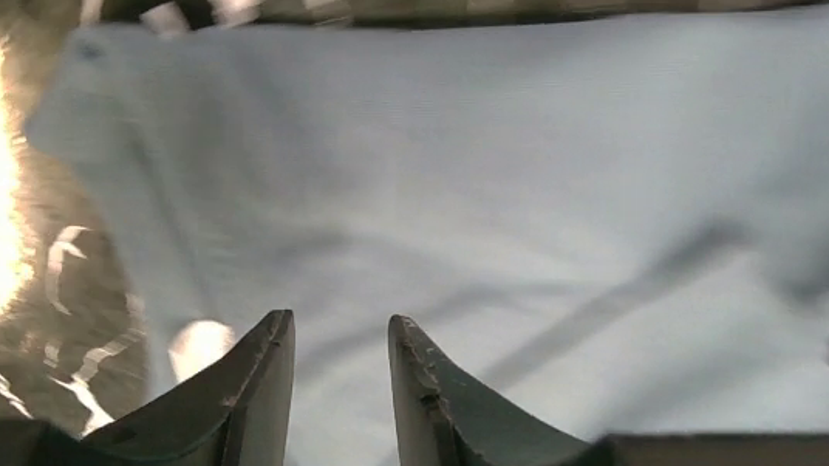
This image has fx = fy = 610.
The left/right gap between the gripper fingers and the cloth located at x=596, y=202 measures 9.0cm right.
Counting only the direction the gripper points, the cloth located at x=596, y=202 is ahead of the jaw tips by 7.2cm.
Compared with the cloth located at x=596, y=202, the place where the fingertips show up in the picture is lower.
